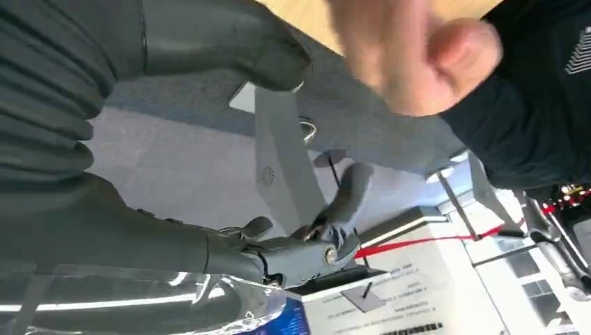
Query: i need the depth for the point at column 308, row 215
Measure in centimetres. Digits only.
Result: 120.4
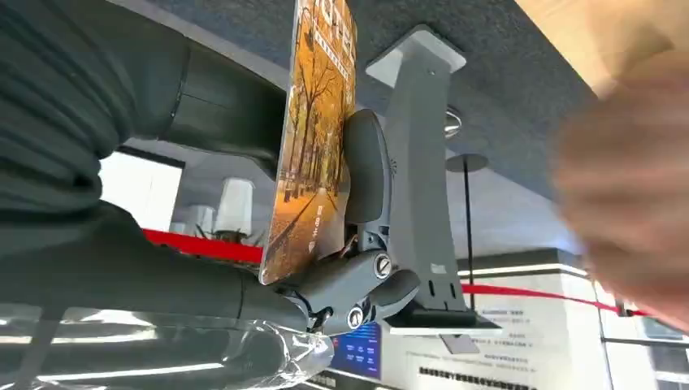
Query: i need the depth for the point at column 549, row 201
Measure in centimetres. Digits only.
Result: 293.0
